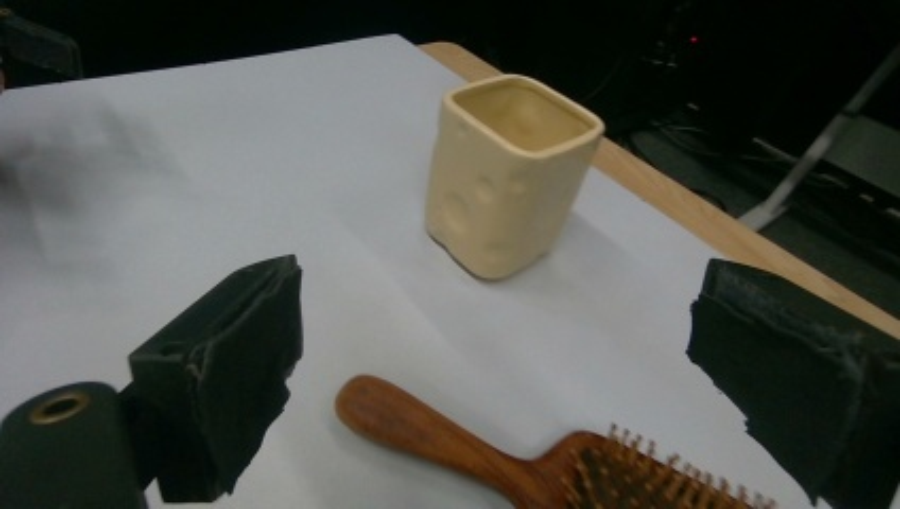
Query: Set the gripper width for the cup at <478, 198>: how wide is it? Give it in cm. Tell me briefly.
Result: Just about 9.8 centimeters.
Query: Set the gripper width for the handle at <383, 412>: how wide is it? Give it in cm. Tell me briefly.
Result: Just about 2.2 centimeters.
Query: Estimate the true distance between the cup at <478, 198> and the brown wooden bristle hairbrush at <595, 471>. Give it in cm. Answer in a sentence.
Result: They're about 16.0 centimeters apart.
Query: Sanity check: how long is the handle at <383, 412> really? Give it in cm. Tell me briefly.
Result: Roughly 10.4 centimeters.
